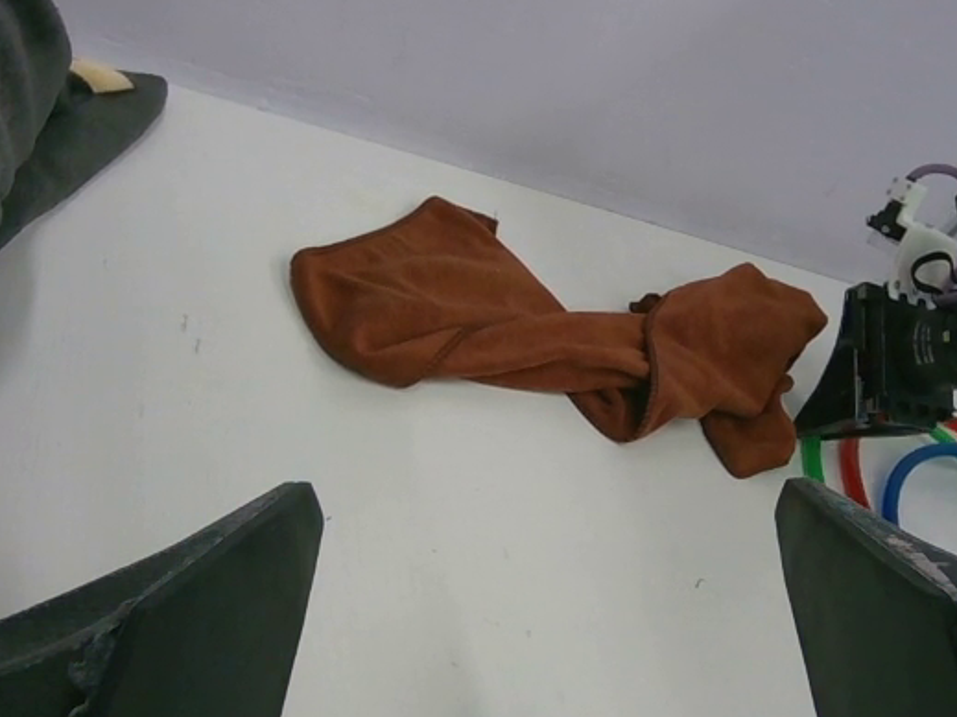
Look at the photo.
The brown cloth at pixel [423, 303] is to the right of the end effector, true?
=> No.
What's the approach-axis offset to the brown cloth from the fingertips? Roughly is fine. Answer in a sentence.
=> The approach-axis offset between the TCP and the brown cloth is 264 mm.
